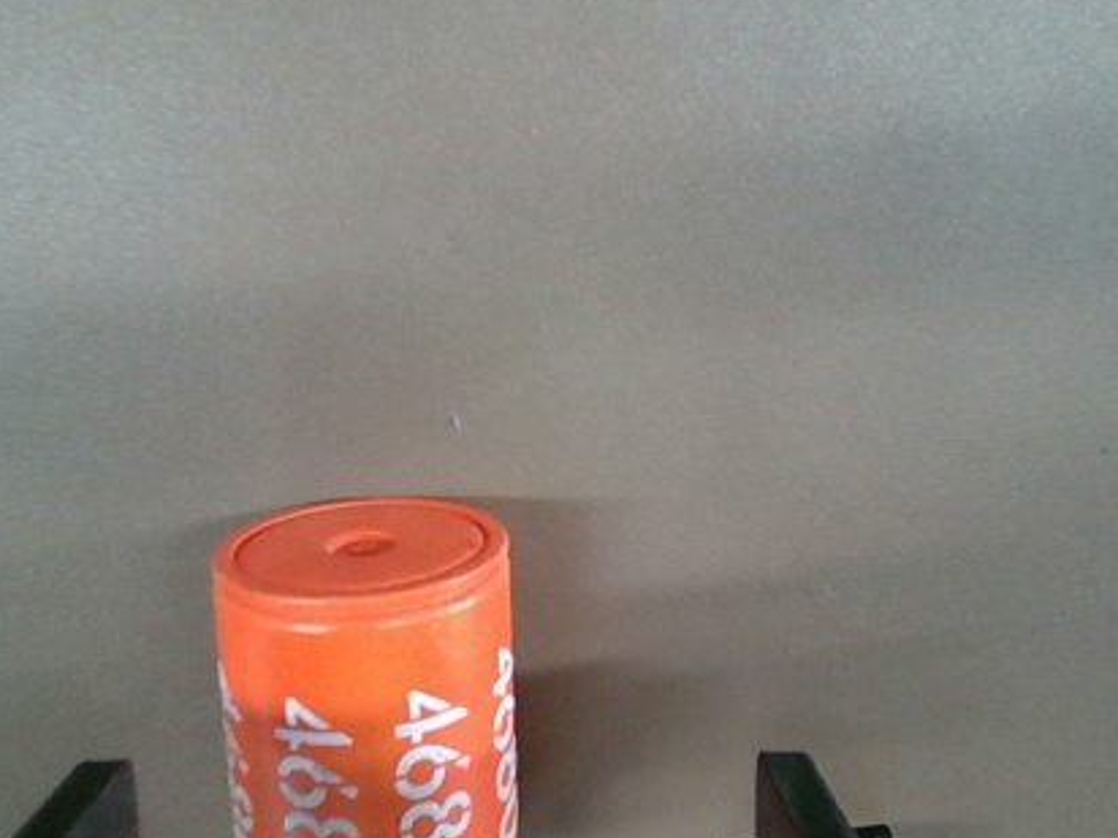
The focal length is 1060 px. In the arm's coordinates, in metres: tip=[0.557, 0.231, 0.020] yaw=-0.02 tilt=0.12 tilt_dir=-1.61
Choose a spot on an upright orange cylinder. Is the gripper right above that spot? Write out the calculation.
Upright orange cylinder: at (367, 763)
Where the gripper would land: (452, 780)
Offset right in the picture ≈ -0.011 m
Offset up in the picture ≈ 0.010 m
Picture right, in the arm's axes = (cos(yaw), sin(yaw)) = (cos(-0.02), sin(-0.02)) = (1.000, -0.020)
Picture up, in the arm's axes = (-sin(yaw), cos(yaw)) = (0.020, 1.000)
Move = offset right × picture right + offset up × picture up = -0.011 × (1.000, -0.020) + 0.010 × (0.020, 1.000) = (-0.011, 0.010) m
New position = tip + move = (0.557, 0.231) + (-0.011, 0.010) = (0.546, 0.241) m
Length of the move = √((-0.011)² + 0.010²) = 0.015 m
Lined up (within 0.02 m)? 0.015 < 0.02, so yes
